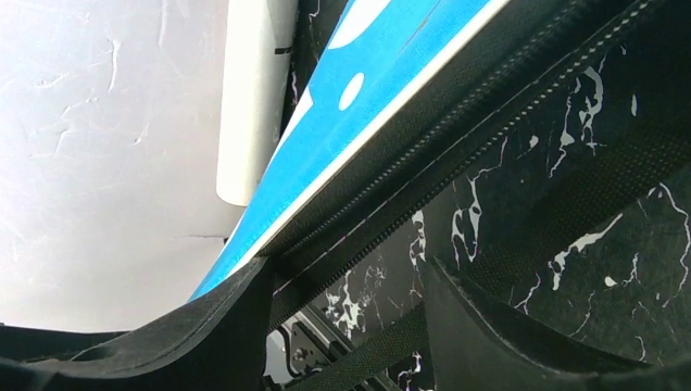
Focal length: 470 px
the spot at (x=314, y=45) distance to camera: 0.46 meters
distance from the spot at (x=150, y=273) to the spot at (x=294, y=102): 0.36 meters
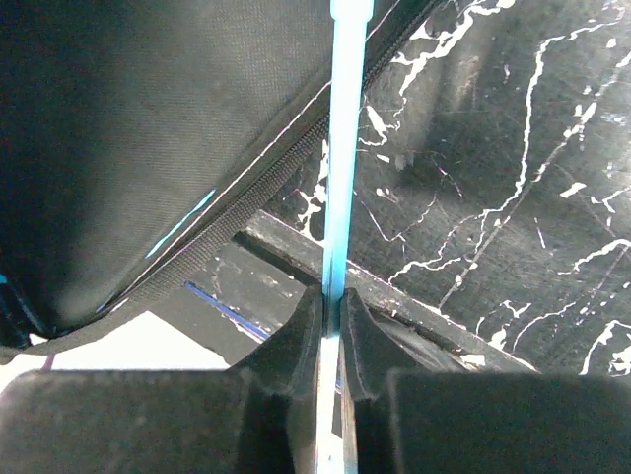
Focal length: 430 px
the spot at (x=13, y=132) distance to camera: 0.22 meters
distance from the spot at (x=283, y=144) to the spot at (x=568, y=141): 0.11 meters
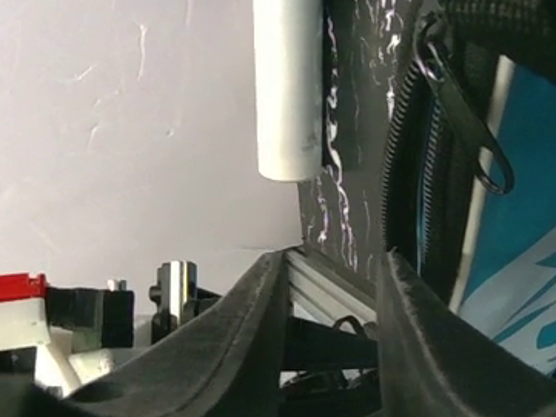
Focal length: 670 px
the spot at (x=365, y=42) distance to camera: 0.57 meters
distance from the spot at (x=145, y=70) to the spot at (x=168, y=270): 0.54 meters
